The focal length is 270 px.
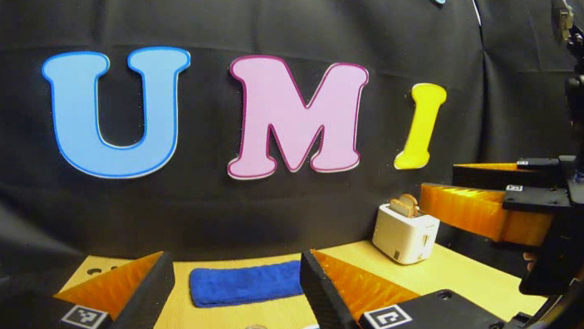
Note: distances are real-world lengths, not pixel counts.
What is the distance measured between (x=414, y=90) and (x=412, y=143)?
188 mm

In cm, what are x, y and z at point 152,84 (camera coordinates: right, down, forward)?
(-28.7, -18.8, 47.4)

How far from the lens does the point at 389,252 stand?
797mm

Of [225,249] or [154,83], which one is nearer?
[154,83]

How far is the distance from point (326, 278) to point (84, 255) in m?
0.727

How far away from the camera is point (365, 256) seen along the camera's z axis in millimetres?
804

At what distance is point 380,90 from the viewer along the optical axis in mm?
722

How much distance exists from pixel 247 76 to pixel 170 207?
0.389 meters

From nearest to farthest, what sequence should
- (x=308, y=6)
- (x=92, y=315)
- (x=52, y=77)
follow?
1. (x=92, y=315)
2. (x=52, y=77)
3. (x=308, y=6)

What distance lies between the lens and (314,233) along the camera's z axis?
2.530 ft

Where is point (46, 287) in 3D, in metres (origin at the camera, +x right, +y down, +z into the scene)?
(-0.618, 0.426, 0.416)

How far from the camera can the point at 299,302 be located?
1.809ft

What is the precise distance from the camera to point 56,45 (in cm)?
35.5

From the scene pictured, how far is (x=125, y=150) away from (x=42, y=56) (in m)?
0.331

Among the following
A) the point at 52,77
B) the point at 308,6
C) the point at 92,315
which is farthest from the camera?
the point at 308,6

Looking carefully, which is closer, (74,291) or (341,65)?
(74,291)

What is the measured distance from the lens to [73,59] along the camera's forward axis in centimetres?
38.3

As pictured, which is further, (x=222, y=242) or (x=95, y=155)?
(x=222, y=242)

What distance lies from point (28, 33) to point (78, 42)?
0.515ft

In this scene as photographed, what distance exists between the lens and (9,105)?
1.077 feet

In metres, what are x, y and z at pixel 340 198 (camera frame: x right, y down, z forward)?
(0.143, 0.115, 0.765)

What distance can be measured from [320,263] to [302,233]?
0.634m

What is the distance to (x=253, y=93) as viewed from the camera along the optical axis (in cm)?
56.2
